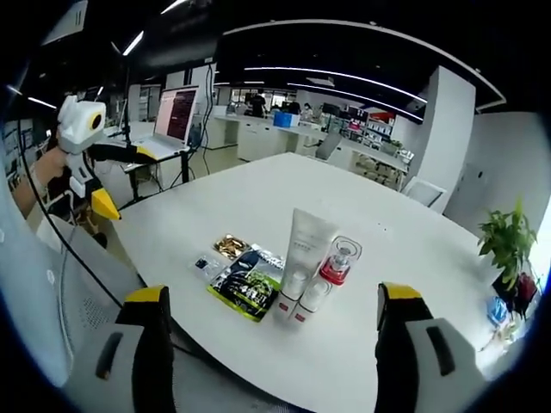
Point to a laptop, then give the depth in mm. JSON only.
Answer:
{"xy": [172, 117], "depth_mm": 598}

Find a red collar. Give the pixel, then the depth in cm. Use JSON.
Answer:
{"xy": [340, 260], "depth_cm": 20.1}

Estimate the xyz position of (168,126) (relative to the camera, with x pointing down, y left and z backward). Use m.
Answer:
(-0.337, 0.446, -0.622)

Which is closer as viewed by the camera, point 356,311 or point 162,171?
point 356,311

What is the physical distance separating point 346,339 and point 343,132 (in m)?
5.335

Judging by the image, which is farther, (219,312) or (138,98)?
(138,98)

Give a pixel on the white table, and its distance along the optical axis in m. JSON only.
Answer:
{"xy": [258, 188], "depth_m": 0.679}

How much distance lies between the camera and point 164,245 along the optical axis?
36.3cm

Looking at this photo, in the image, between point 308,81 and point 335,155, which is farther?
point 308,81

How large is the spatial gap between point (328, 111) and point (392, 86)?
86.16 inches

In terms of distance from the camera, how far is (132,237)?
14.04 inches

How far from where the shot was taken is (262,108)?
4590 millimetres

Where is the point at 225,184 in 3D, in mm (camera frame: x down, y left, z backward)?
(-84, 186, -676)

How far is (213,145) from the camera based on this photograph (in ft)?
12.088

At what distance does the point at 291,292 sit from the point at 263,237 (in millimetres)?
239

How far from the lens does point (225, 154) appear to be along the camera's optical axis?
350.5cm

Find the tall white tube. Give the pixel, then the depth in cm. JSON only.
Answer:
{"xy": [305, 245], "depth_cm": 22.5}

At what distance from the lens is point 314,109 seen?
537.4cm

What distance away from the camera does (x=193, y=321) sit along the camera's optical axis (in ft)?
0.764

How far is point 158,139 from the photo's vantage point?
2.198ft

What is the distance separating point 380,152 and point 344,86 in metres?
3.397
